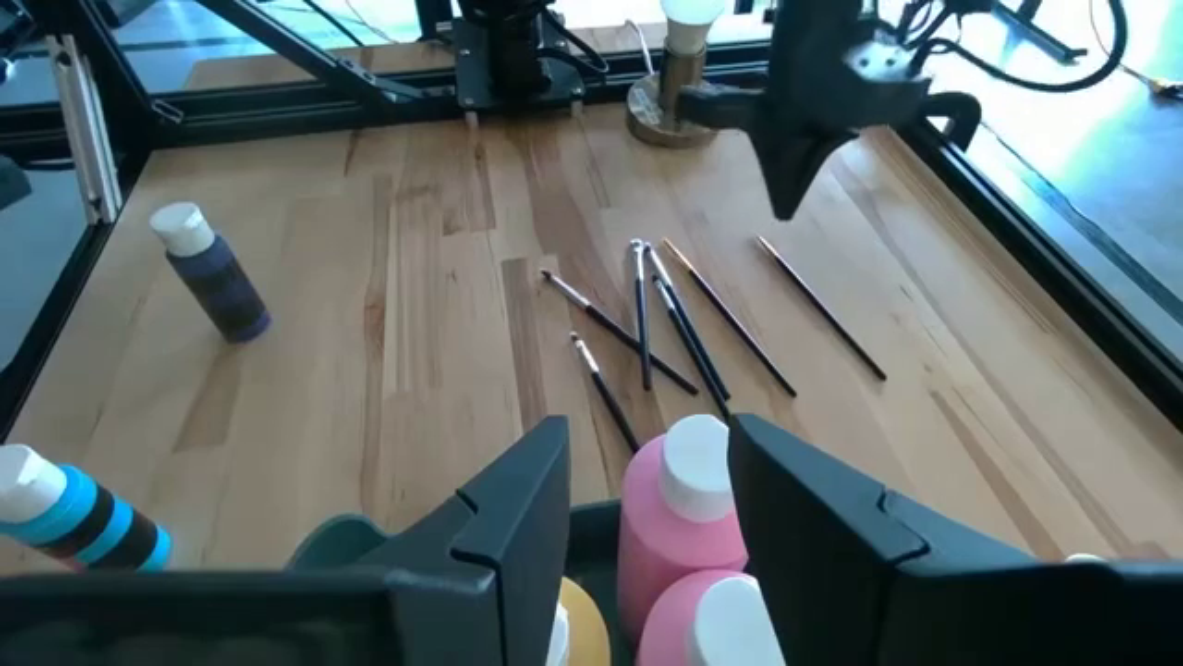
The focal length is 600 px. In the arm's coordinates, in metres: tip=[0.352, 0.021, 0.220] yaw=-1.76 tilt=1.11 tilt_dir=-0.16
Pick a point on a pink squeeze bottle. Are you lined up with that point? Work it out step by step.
Pink squeeze bottle: at (684, 491)
Spot straight below the gripper: (651, 607)
Offset right in the picture ≈ 0.011 m
Offset up in the picture ≈ 0.024 m
Picture right, in the arm's axes = (cos(yaw), sin(yaw)) = (cos(-1.76), sin(-1.76)) = (-0.188, -0.982)
Picture up, in the arm's axes = (-sin(yaw), cos(yaw)) = (0.982, -0.188)
Move = offset right × picture right + offset up × picture up = 0.011 × (-0.188, -0.982) + 0.024 × (0.982, -0.188) = (0.021, -0.015) m
Goal = tip + move = (0.352, 0.021) + (0.021, -0.015) = (0.373, 0.006) m
Distance to move = √(0.021² + (-0.015)²) = 0.026 m
Lined up (within 0.02 m)? 0.026 ≥ 0.02, so no
